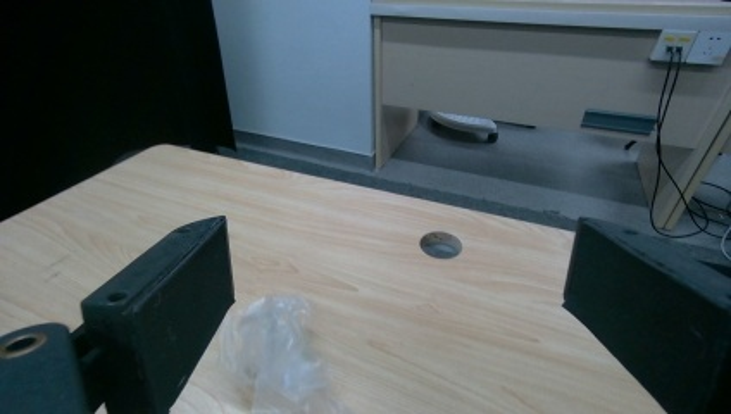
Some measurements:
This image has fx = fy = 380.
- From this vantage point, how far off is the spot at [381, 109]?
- 163.3cm
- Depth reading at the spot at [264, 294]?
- 38.8cm
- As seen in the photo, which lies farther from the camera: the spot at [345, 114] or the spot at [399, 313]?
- the spot at [345, 114]
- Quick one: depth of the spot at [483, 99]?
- 142.3cm
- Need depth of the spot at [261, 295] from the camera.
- 38.6cm
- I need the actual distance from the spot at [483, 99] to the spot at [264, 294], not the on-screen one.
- 127.6cm
